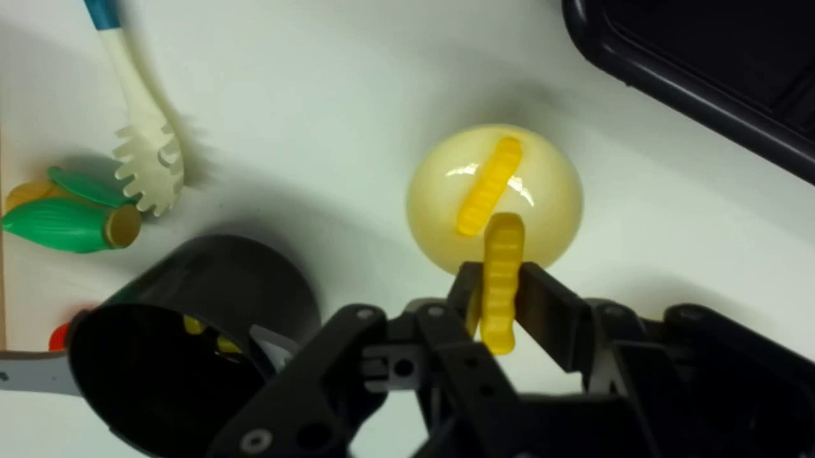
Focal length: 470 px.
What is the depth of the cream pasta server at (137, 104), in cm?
24.9
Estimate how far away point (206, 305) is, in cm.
22.3
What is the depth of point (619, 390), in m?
0.090
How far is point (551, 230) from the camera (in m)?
0.231
